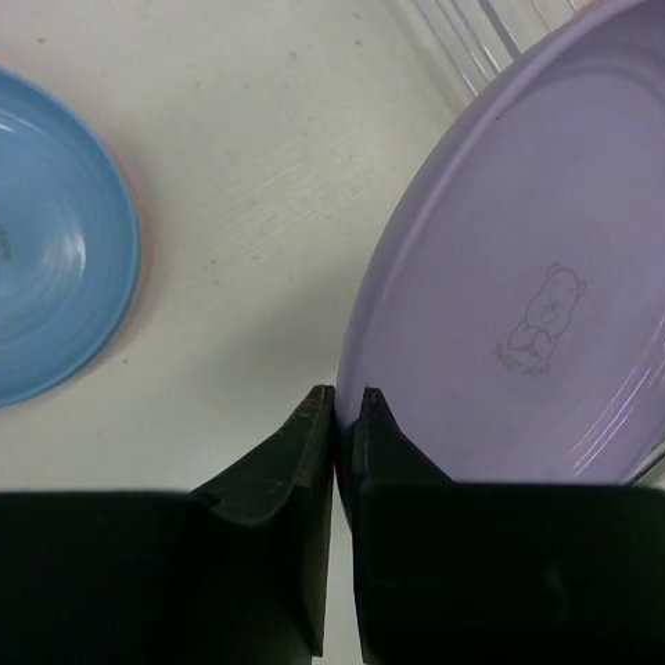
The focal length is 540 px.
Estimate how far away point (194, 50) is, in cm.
37.5
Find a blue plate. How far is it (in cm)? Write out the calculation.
Location: (28, 225)
Edge pixels: (29, 83), (29, 396)
Size in pixels = 396 - 83 = 313 px
Physical size ≈ 18.5 cm
Distance from the camera = focal length × physical size / size in pixels = 540 × 18.5 / 313 = 31.9 cm
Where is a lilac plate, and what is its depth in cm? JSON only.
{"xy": [554, 276], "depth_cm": 18.6}
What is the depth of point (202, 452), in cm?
39.7
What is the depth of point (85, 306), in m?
0.35
